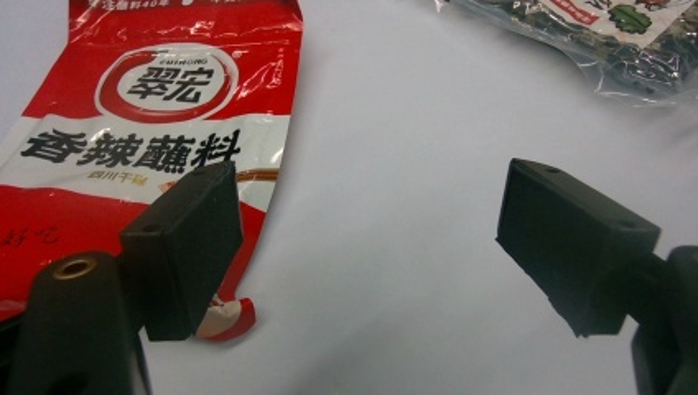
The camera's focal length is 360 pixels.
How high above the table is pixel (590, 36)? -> Its height is 0.019 metres.
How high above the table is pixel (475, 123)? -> Its height is 0.000 metres.
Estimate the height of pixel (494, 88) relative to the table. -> It's 0.000 metres up.
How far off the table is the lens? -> It's 0.149 metres up.
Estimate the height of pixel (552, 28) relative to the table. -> Its height is 0.017 metres.
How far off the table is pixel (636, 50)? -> Its height is 0.020 metres.
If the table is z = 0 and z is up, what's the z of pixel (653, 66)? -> Its height is 0.018 metres.
